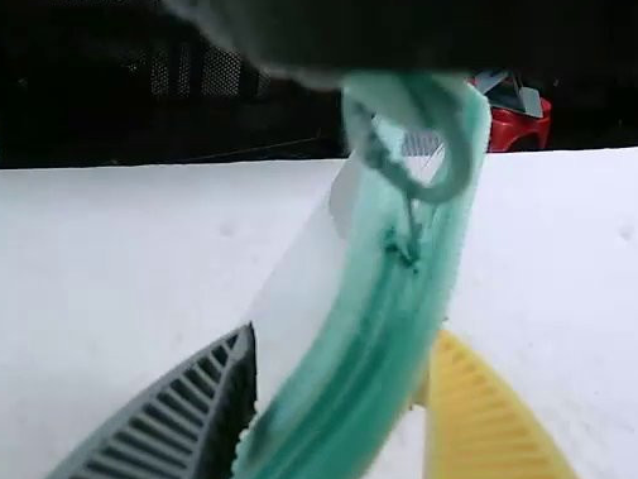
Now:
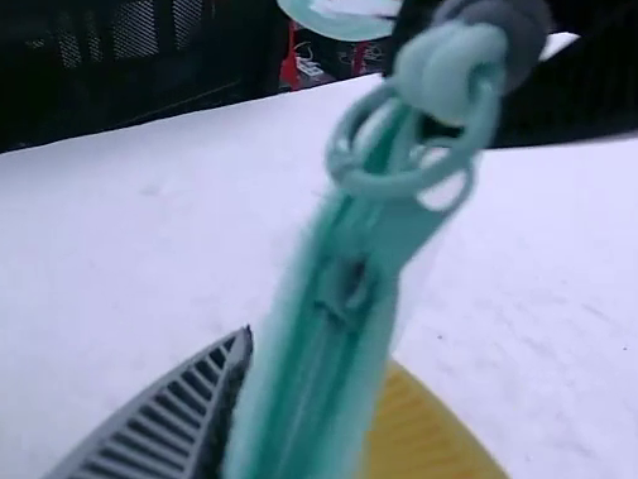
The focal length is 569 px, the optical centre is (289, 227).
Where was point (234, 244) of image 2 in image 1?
[297, 301]
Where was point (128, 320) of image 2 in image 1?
[182, 354]
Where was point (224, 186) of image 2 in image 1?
[295, 241]
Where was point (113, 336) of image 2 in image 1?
[165, 367]
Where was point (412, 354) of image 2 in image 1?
hidden
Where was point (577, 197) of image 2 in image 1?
out of view
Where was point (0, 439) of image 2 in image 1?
[39, 447]
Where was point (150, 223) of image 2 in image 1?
[219, 262]
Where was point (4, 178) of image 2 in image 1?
[90, 193]
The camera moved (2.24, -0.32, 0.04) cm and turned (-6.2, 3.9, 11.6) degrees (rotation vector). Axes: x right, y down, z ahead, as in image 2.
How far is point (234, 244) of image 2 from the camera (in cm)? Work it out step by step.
Match in image 1: (297, 301)
Lens distortion: small
Without the rotation = (297, 301) rotated by (6.2, -3.9, -11.6) degrees = (267, 240)
Parallax in x = 267 - 234 = 33 px
Pixels from centre = 267 - 289 = -22 px
Depth = (focal length * move right - pixels from centre * move ahead) / parallax = (569 * 2.24 - (-22) * 0.04) / 33 = (1274.56 - (-0.88)) / 33 = 1275.44 / 33 = 38.6 cm
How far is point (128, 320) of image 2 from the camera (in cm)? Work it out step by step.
Match in image 1: (182, 354)
Lens distortion: small
Without the rotation = (182, 354) rotated by (6.2, -3.9, -11.6) degrees = (166, 315)
Parallax in x = 166 - 128 = 38 px
Pixels from centre = 166 - 289 = -123 px
Depth = (focal length * move right - pixels from centre * move ahead) / parallax = (569 * 2.24 - (-123) * 0.04) / 38 = (1274.56 - (-4.92)) / 38 = 1279.48 / 38 = 33.7 cm
